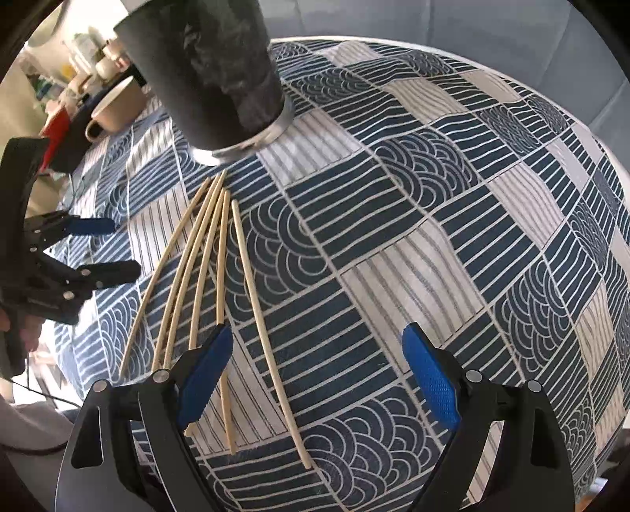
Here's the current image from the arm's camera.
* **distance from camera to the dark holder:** 11.8 cm
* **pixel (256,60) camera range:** 12.8 cm
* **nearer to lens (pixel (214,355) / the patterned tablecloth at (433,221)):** pixel (214,355)
